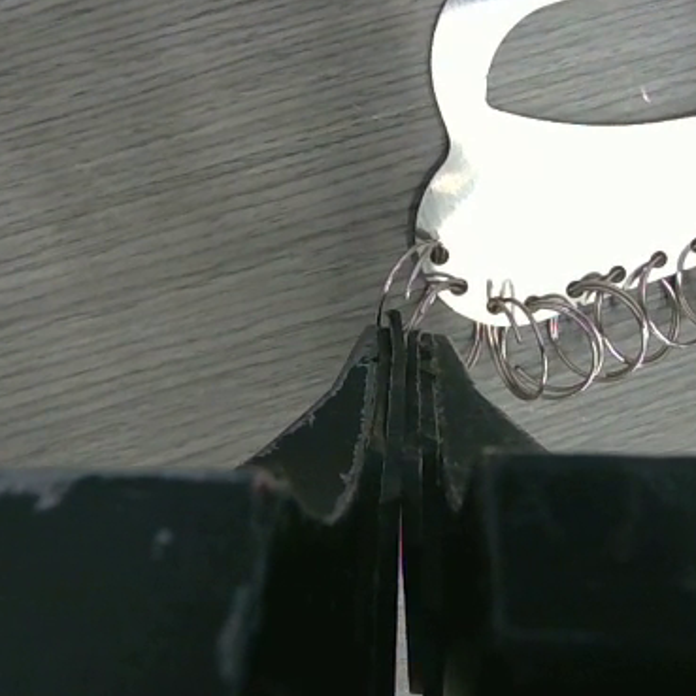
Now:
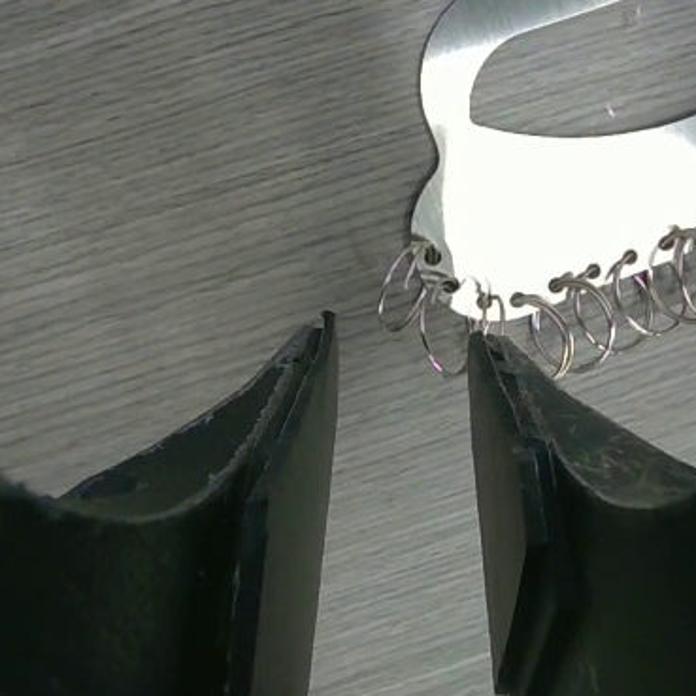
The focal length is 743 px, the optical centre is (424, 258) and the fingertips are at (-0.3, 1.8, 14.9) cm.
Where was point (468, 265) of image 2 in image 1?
[476, 265]
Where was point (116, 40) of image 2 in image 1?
[80, 3]
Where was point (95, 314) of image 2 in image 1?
[63, 311]
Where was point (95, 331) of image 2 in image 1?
[63, 329]
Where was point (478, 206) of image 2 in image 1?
[492, 200]
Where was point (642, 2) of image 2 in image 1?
out of view
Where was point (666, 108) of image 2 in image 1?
out of view
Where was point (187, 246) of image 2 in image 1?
[166, 238]
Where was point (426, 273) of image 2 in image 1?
[432, 273]
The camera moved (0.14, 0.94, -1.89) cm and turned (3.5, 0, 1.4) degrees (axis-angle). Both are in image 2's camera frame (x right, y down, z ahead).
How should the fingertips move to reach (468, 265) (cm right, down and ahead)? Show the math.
Same point in image 1: (476, 265)
Lens distortion: small
Corrected for the turn = (476, 265) rotated by (-3.5, 0, -1.4) degrees = (477, 309)
Shift in y = 309 − 265 = 44 px
Pixels from centre = 309 − 258 = 51 px
Depth = (focal length × move down − pixels from centre × move ahead) / shift = (743 × 0.94 − 51 × (-1.89)) / 44 = (698.42 − (-96.39)) / 44 = 794.81 / 44 = 18.1 cm
Right of the camera = (x − centre x) × depth / focal length = (468 − 424) × 18.1 / 743 = 1.1 cm
Down from the camera = (y − centre y) × depth / focal length = (265 − 258) × 18.1 / 743 = 0.2 cm
From the fingertips = (right, down, depth) − fingertips = (1.1, 0.2, 18.1) − (-0.3, 1.8, 14.9) = (1.4, -1.6, 3.2) cm
If I closed now, would that point be between the fingertips? no
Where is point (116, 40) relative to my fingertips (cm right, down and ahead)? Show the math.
Same point in image 1: (80, 3)
Lens distortion: small
Corrected for the turn = (80, 3) rotated by (-3.5, 0, -1.4) degrees = (81, 61)
Shift in x = 81 − 116 = -35 px
Pixels from centre = 81 − 424 = -343 px
Depth = (focal length × move right − pixels from centre × move ahead) / shift = (743 × 0.14 − (-343) × (-1.89)) / (-35) = (104.02 − 648.27) / (-35) = -544.25 / (-35) = 15.6 cm
Right of the camera = (x − centre x) × depth / focal length = (116 − 424) × 15.6 / 743 = -6.5 cm
Down from the camera = (y − centre y) × depth / focal length = (40 − 258) × 15.6 / 743 = -4.6 cm
From the fingertips = (right, down, depth) − fingertips = (-6.5, -4.6, 15.6) − (-0.3, 1.8, 14.9) = (-6.2, -6.4, 0.7) cm
If I closed now, would that point be between the fingertips? no
